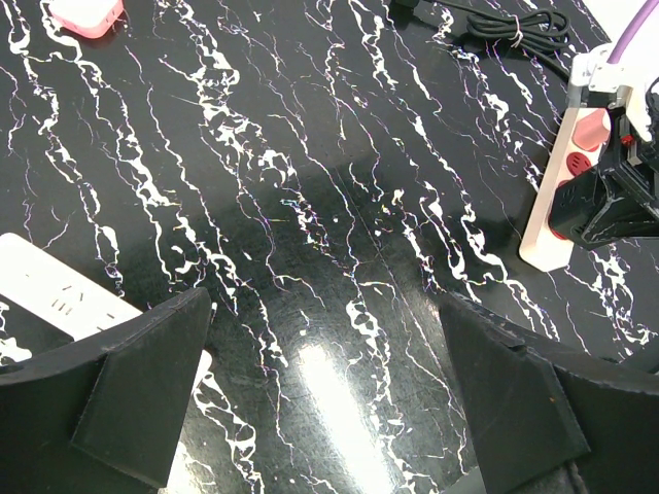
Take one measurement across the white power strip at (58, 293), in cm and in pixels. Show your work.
Real size: about 4.4 cm
Edge pixels: (43, 318), (73, 270)
Apparent size = sqrt((73 - 43)^2 + (318 - 270)^2) = 57 px
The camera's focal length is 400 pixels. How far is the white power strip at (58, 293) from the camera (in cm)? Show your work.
Depth = focal length * real size / apparent size = 400 * 4.4 / 57 = 30.9 cm
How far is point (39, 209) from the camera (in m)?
0.383
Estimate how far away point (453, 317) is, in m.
0.139
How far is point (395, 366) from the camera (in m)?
0.407
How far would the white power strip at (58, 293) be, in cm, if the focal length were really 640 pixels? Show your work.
Depth = focal length * real size / apparent size = 640 * 4.4 / 57 = 49.4 cm
